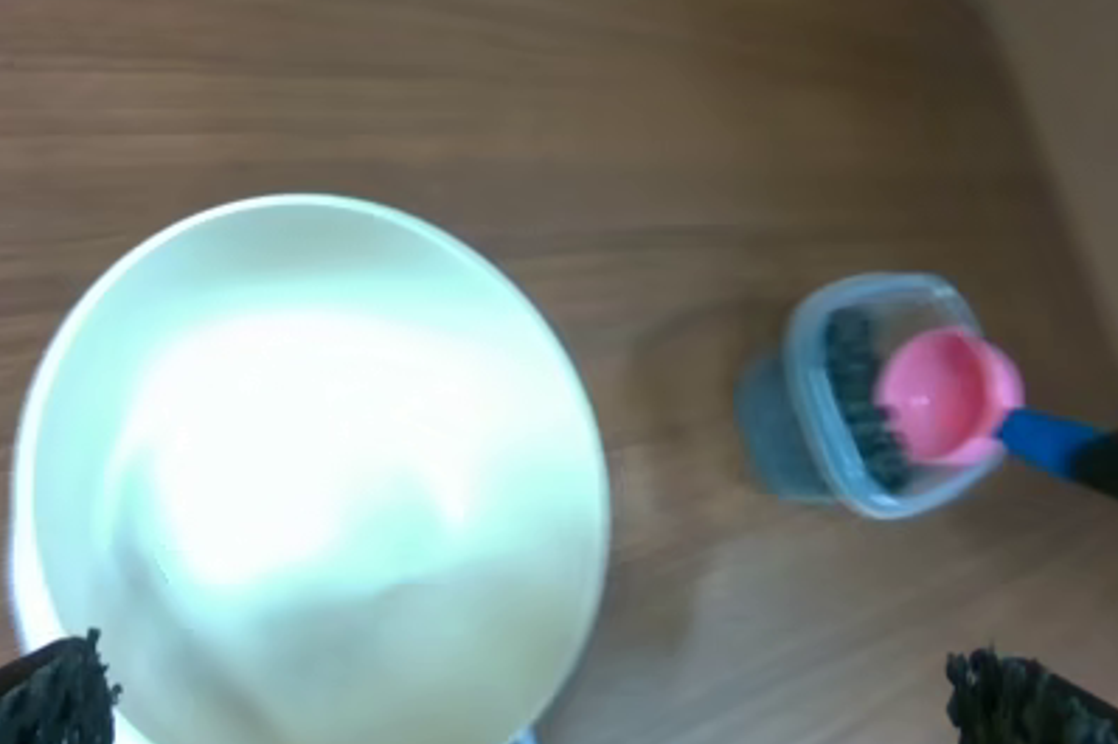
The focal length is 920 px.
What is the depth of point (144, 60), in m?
0.355
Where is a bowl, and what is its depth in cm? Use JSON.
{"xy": [313, 487], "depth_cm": 31.6}
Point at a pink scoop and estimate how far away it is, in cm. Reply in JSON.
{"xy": [950, 380], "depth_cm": 46.6}
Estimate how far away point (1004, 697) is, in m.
0.092
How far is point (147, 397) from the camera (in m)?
0.272
